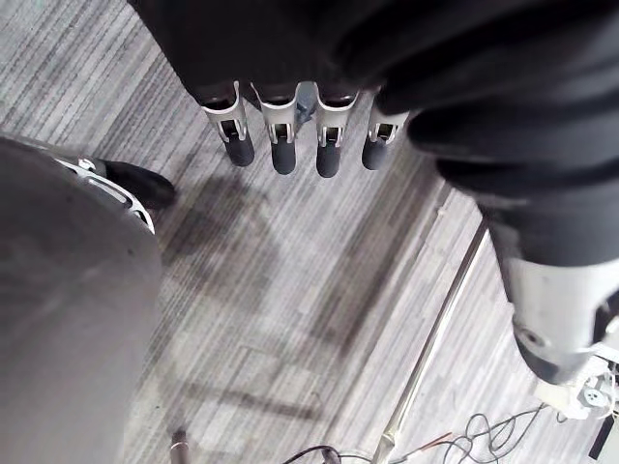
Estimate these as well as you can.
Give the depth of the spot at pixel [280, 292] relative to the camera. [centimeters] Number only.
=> 70.0
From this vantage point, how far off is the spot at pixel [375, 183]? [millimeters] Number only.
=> 769
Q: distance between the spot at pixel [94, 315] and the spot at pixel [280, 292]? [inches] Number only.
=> 22.5
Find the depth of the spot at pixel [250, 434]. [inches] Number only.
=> 28.3
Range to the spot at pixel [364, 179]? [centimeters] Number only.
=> 75.3
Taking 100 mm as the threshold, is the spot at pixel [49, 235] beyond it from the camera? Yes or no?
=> Yes
